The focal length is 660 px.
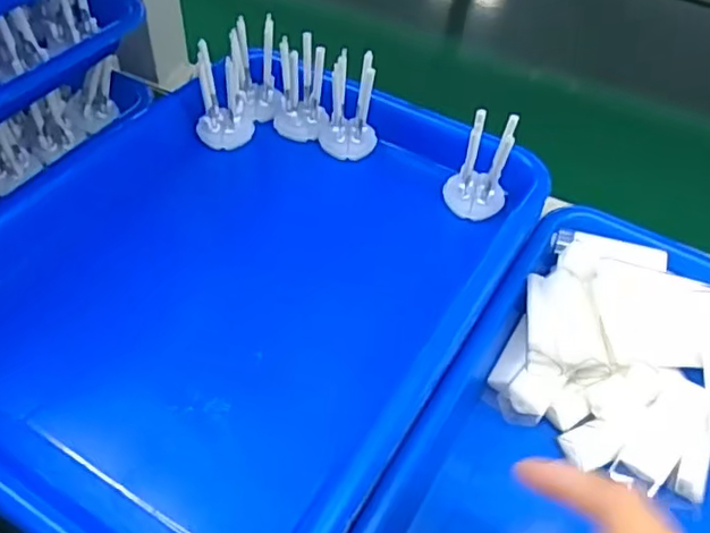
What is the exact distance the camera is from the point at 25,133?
0.46 m

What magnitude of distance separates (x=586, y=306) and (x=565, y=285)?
1.7 cm

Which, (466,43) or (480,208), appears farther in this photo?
(466,43)

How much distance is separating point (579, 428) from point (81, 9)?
386 mm

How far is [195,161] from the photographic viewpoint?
0.44 m

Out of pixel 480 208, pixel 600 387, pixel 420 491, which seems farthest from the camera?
pixel 480 208

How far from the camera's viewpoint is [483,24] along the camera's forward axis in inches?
49.38

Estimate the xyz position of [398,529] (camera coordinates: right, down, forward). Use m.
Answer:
(0.020, 0.123, 0.311)

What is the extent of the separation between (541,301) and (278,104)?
0.23 meters

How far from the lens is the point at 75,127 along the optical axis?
46.4cm

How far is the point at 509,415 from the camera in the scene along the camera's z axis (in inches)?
13.45

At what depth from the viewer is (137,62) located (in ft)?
1.71

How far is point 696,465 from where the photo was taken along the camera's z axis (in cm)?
33.3

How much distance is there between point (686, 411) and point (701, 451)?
2.1cm

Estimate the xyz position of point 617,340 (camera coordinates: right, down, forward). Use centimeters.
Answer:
(14.6, 4.1, 36.8)

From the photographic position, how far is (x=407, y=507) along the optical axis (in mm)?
316

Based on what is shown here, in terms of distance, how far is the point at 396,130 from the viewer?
444 mm

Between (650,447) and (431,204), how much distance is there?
18.8 centimetres

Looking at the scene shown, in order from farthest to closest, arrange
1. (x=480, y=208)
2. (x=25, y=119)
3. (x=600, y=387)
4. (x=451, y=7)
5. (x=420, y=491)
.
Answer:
(x=451, y=7), (x=25, y=119), (x=480, y=208), (x=600, y=387), (x=420, y=491)

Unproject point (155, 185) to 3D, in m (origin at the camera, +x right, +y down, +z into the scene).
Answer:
(-0.127, -0.052, 0.423)

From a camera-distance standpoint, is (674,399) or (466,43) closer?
(674,399)

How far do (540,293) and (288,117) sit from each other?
208 mm

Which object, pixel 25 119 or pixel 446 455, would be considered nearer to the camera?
pixel 446 455
